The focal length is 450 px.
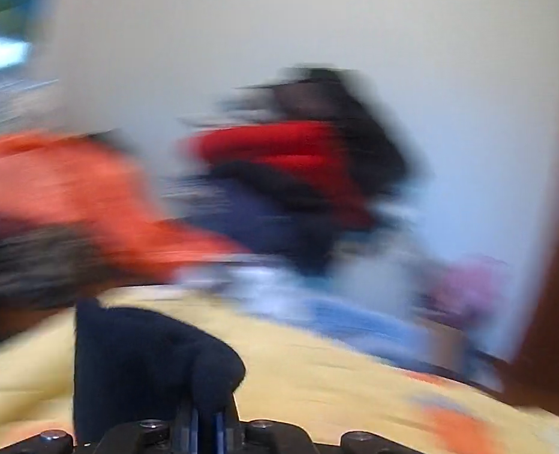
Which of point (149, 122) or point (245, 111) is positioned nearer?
point (245, 111)

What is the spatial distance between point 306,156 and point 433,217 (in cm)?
94.3

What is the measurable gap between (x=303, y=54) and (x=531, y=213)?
138.5 centimetres

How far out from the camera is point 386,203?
5.830 feet

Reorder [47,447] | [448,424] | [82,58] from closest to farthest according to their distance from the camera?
1. [47,447]
2. [448,424]
3. [82,58]

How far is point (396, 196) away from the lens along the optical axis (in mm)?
1910

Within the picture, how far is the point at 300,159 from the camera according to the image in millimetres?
1501

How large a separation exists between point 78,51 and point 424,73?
188.3cm

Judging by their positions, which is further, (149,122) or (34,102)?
(149,122)

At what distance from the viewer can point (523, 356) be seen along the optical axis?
2.069 m

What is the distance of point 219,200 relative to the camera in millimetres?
1492

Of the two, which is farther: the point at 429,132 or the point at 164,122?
the point at 164,122

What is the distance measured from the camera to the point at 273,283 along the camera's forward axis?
0.666m

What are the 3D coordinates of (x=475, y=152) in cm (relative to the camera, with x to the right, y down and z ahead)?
(97.7, -38.9, 206.2)

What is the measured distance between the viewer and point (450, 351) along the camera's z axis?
1.771 meters

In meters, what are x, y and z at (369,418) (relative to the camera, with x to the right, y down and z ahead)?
(0.094, 0.185, 0.411)

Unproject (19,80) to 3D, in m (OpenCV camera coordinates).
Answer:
(-1.277, -0.805, 1.931)

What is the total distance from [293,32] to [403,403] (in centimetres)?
208.4

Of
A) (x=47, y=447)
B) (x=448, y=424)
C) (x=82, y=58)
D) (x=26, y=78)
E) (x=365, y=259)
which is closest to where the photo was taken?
(x=47, y=447)

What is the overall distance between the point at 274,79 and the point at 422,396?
6.513 ft

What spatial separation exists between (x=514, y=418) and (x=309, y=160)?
44.52 inches

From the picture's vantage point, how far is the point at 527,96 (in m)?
1.964

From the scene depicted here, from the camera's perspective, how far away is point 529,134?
1.987 metres
